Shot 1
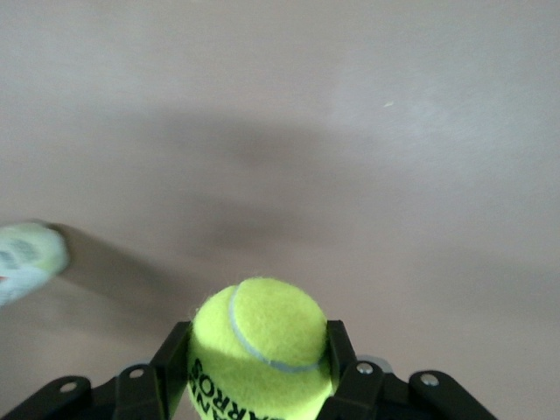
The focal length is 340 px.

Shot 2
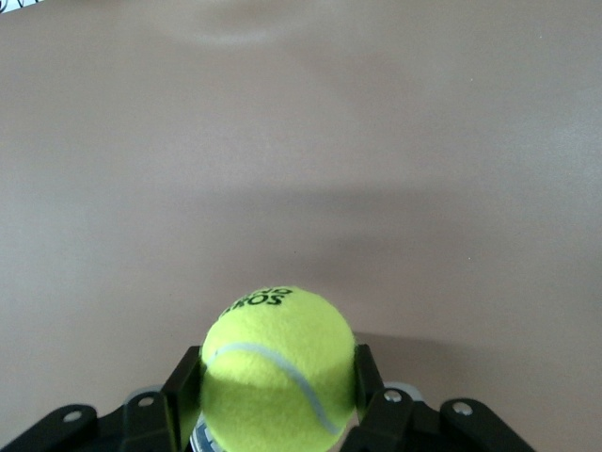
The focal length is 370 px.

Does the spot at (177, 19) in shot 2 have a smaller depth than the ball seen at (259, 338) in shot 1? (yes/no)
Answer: no
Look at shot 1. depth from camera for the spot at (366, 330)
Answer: 0.367 m
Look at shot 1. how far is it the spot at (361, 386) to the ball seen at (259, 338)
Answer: 0.039 m
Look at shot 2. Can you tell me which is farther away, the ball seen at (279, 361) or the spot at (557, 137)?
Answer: the spot at (557, 137)
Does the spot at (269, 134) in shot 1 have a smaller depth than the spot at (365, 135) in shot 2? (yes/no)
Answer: yes
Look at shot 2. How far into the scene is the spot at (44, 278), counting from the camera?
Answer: 0.734 m
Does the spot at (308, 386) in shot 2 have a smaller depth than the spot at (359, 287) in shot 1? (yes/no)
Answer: yes
